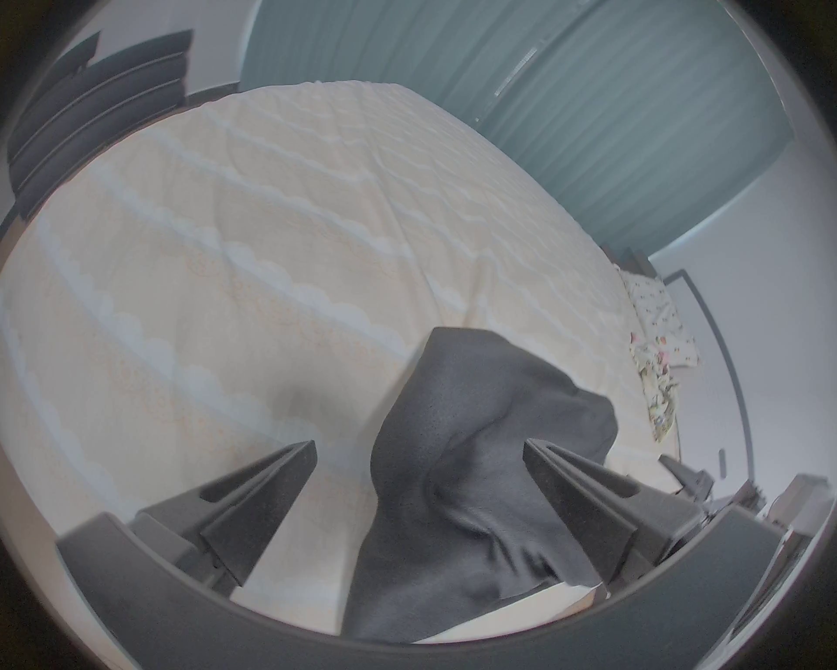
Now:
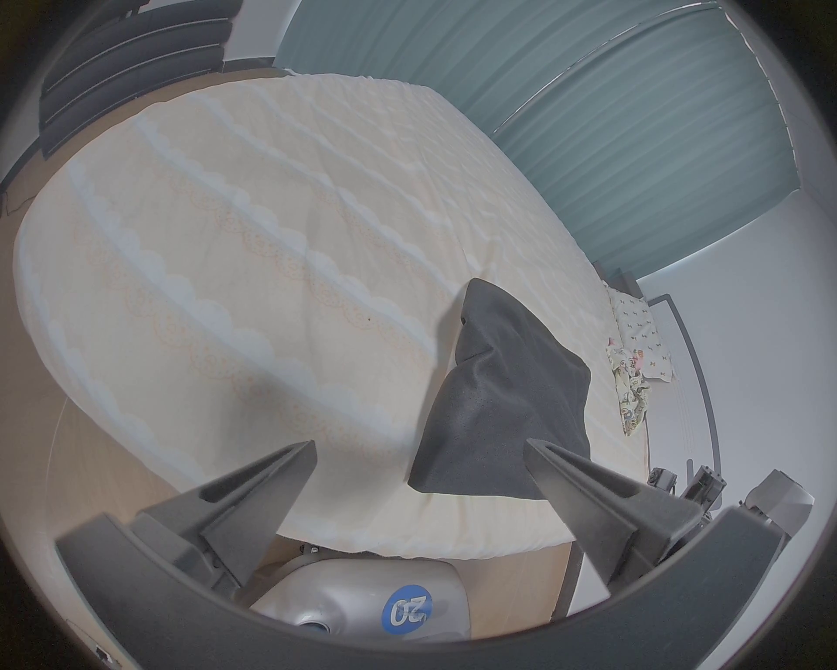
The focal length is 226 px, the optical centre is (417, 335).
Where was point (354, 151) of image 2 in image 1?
[270, 176]
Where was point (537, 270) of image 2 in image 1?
[545, 279]
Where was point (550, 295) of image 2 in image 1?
[564, 308]
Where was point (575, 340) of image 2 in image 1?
[597, 357]
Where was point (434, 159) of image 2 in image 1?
[395, 160]
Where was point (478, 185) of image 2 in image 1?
[458, 182]
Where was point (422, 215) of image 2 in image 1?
[366, 247]
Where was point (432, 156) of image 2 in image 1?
[392, 156]
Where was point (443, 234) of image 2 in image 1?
[401, 270]
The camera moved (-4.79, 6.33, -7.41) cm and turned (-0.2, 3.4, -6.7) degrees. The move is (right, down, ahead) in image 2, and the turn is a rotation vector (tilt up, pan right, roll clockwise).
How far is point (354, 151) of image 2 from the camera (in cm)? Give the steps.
In image 1: (270, 176)
Lens distortion: too large to triangulate
Depth ≈ 21.9 cm
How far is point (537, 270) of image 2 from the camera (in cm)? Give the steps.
In image 1: (545, 279)
Lens distortion: too large to triangulate
Depth ≈ 42.4 cm
